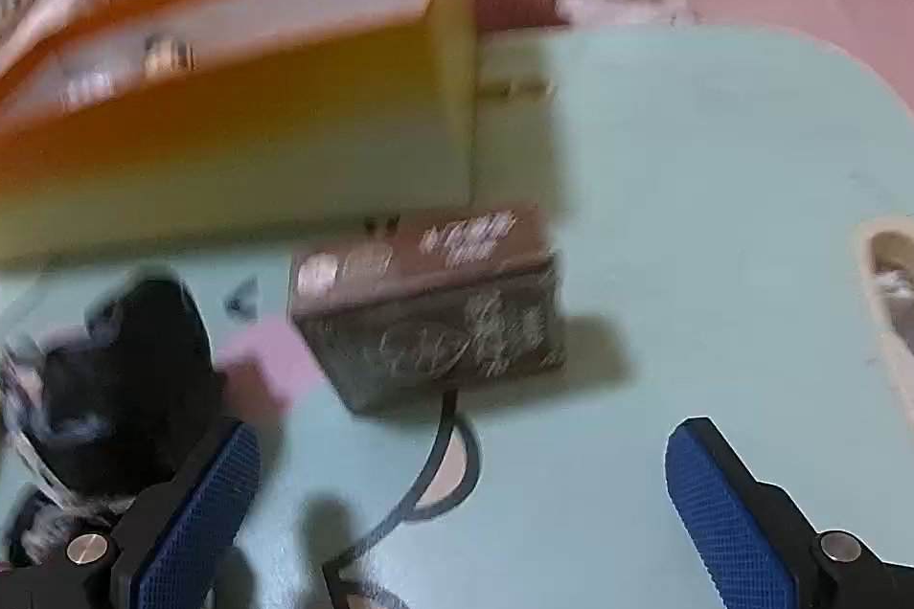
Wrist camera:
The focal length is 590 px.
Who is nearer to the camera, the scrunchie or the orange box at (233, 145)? the scrunchie
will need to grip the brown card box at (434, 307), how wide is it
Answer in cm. 5.2 cm
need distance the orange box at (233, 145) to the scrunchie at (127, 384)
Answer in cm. 7.9 cm
